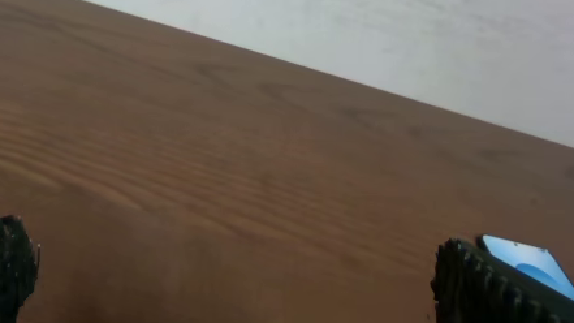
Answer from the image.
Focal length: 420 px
Is the gripper to the left of the phone in the image?
Answer: yes
How far is the phone in front of your fingers, counting only the gripper's forward direction? Answer in centimeters. No need to be exact.
Answer: roughly 21 cm
